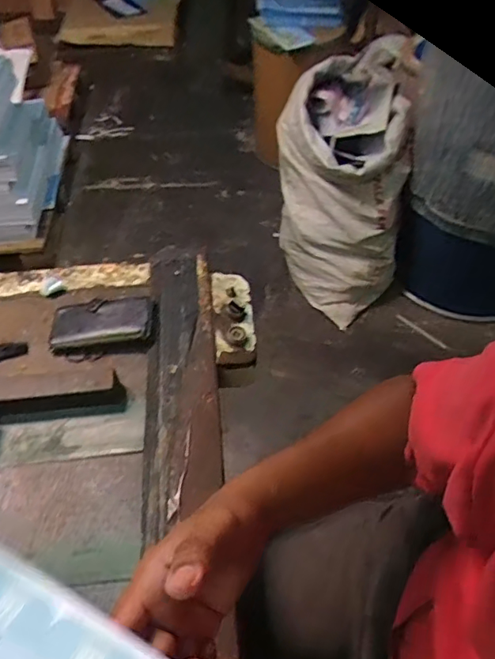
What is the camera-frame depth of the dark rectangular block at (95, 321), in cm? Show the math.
Edges: (50, 331), (152, 315)
Real size parallel to the image plane ≈ 16.0 cm
Size in the image = √((152 − 50)² + (331 − 315)²) = 103 px
Focal length ≈ 510 px
Distance = focal length × real size / size in the image = 510 × 16.0 / 103 = 79.2 cm
